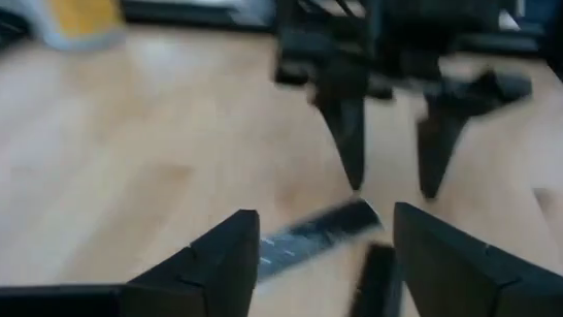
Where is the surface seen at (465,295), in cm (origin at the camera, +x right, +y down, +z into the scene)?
(3.8, 2.8, 6.7)

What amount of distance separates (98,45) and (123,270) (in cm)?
37.3

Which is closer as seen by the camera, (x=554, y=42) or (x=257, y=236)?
(x=257, y=236)

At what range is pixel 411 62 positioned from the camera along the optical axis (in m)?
0.223

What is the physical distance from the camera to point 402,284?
21.0 cm

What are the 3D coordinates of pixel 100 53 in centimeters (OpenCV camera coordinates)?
(-25.4, -14.8, 47.3)

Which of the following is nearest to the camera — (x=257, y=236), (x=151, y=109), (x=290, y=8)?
(x=257, y=236)

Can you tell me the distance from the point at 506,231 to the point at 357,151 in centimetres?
13.2

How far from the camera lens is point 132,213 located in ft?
0.854

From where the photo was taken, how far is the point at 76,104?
37.7 centimetres

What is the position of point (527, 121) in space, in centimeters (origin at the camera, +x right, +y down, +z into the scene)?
(25.9, -3.9, 33.9)

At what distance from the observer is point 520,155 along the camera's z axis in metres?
0.299

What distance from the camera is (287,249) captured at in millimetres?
232

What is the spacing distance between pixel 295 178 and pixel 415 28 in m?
0.145

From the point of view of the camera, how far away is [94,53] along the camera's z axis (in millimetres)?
473

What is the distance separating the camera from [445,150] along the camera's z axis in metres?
0.221

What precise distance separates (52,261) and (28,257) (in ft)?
0.059

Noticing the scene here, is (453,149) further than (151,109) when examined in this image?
No

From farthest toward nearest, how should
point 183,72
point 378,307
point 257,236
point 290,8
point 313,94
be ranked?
point 290,8
point 183,72
point 313,94
point 378,307
point 257,236

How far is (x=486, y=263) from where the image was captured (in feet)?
0.212

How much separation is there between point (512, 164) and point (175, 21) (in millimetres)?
495

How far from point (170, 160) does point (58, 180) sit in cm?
9.3

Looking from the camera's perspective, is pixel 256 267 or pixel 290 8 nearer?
pixel 256 267
